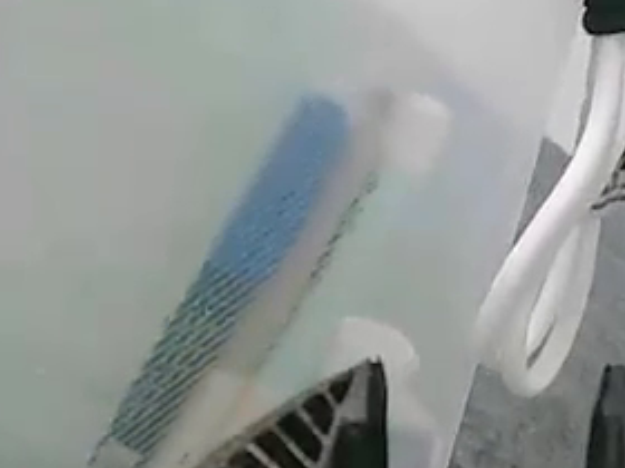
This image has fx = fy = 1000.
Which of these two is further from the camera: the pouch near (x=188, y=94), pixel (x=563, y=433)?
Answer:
pixel (x=563, y=433)
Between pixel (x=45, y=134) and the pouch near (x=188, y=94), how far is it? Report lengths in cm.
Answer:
about 2.6 cm
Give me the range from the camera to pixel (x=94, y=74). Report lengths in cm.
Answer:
about 17.4 cm
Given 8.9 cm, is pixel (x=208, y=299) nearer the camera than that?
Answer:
no
